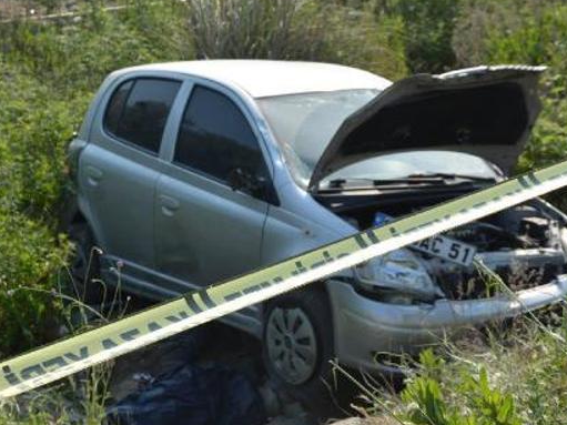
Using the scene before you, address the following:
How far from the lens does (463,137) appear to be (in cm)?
717

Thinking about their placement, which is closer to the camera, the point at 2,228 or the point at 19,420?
the point at 19,420

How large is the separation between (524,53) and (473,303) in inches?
244

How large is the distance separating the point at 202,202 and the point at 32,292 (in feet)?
4.01

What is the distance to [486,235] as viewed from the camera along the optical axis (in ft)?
21.8

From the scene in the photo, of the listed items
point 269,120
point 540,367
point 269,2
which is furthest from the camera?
point 269,2

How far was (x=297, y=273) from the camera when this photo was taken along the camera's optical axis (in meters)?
4.65

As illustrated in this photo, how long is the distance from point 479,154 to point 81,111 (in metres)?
3.63

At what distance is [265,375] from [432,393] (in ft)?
11.3

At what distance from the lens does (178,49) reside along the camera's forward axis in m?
11.7

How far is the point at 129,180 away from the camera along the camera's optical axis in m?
7.70

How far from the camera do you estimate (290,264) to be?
15.5 feet

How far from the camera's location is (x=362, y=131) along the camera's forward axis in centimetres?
653

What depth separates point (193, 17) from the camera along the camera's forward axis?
11753 mm

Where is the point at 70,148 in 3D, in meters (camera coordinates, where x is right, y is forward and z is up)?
(-1.48, 8.39, 0.45)

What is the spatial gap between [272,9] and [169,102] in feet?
13.4

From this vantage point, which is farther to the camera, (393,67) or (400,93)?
(393,67)

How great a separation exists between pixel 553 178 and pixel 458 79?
39.2 inches

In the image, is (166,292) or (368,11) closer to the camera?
(166,292)

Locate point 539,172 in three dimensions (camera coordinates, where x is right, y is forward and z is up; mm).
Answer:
(1226, 5809, 191)

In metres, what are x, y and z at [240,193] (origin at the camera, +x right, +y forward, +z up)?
(-0.25, 6.92, 0.11)

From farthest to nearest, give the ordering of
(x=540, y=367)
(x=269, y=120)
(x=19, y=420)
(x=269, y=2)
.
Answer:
1. (x=269, y=2)
2. (x=269, y=120)
3. (x=19, y=420)
4. (x=540, y=367)

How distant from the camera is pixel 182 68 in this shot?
7.78 metres
